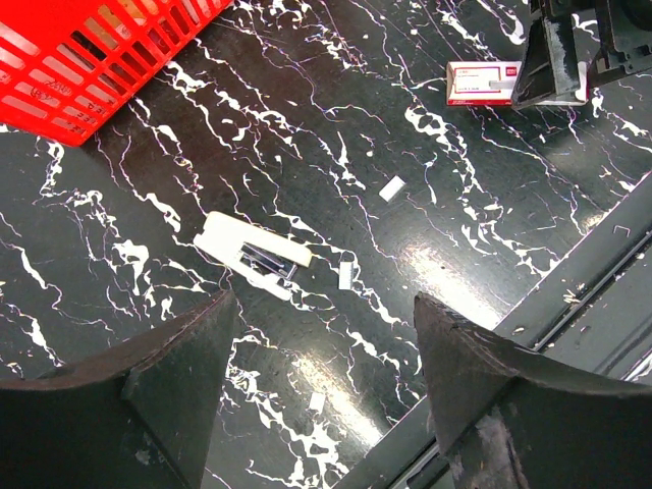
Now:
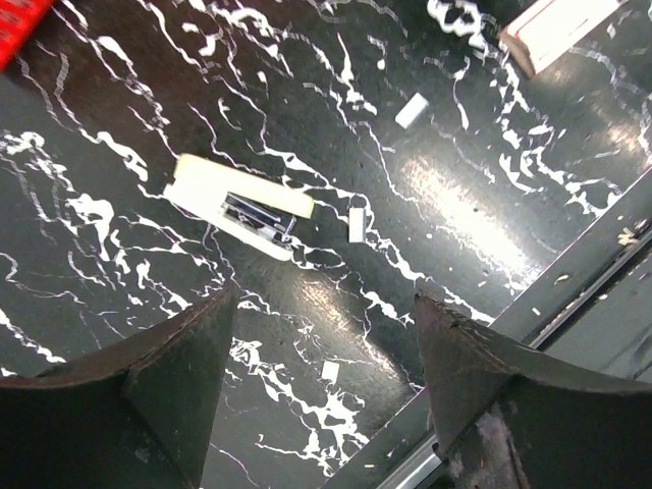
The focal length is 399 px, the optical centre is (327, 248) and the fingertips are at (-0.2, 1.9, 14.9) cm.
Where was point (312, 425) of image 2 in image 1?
[298, 453]
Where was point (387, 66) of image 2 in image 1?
[374, 155]
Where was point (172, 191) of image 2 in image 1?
[200, 238]
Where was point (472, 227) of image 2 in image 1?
[440, 281]
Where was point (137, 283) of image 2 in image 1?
[159, 315]
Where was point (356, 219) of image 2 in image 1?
[346, 270]
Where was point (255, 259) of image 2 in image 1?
[260, 299]
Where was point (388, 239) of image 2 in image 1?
[371, 288]
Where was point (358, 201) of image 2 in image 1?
[347, 256]
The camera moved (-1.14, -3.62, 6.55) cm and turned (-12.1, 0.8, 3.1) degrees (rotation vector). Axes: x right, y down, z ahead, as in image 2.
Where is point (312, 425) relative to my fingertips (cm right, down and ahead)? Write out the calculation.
Match in image 1: (298, 453)
Lens distortion: small
With the camera's turn undone = (298, 453) rotated by (12.1, -0.8, -3.1) degrees = (303, 357)
Parallax in y = 357 - 425 = -68 px
Pixels from centre = 357 - 248 = 109 px
Depth = (focal length · move down - pixels from centre · move ahead) / parallax = (399 · (-3.62) - 109 · 6.55) / (-68) = (-1444.38 - 713.95) / (-68) = -2158.33 / (-68) = 31.7 cm
Right of the camera = (x - centre x) · depth / focal length = (312 - 327) · 31.7 / 399 = -1.2 cm
Down from the camera = (y - centre y) · depth / focal length = (425 - 248) · 31.7 / 399 = 14.1 cm
Offset = (right, down, depth) - fingertips = (-1.2, 14.1, 31.7) - (-0.2, 1.9, 14.9) = (-1.0, 12.2, 16.8) cm
Between the fingers? no
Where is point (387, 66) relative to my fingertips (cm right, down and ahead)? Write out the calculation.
Match in image 1: (374, 155)
Lens distortion: small
With the camera's turn undone = (374, 155) rotated by (12.1, -0.8, -3.1) degrees = (364, 58)
Parallax in x = 364 - 387 = -23 px
Pixels from centre = 364 - 327 = 37 px
Depth = (focal length · move right - pixels from centre · move ahead) / parallax = (399 · (-1.14) - 37 · 6.55) / (-23) = (-454.86 - 242.35) / (-23) = -697.21 / (-23) = 30.3 cm
Right of the camera = (x - centre x) · depth / focal length = (387 - 327) · 30.3 / 399 = 4.6 cm
Down from the camera = (y - centre y) · depth / focal length = (66 - 248) · 30.3 / 399 = -13.8 cm
Offset = (right, down, depth) - fingertips = (4.6, -13.8, 30.3) - (-0.2, 1.9, 14.9) = (4.8, -15.7, 15.4) cm
Between the fingers? no
